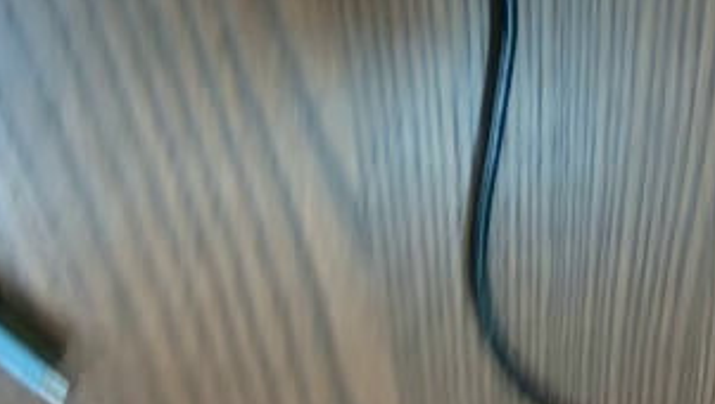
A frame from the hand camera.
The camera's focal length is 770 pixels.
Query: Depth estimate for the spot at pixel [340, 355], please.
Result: 8.1 inches
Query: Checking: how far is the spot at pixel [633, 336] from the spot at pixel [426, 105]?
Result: 3.7 inches
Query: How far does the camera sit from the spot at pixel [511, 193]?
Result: 7.4 inches
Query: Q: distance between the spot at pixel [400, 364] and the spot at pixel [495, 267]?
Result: 1.5 inches
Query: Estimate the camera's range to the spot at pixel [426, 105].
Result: 6.9 inches
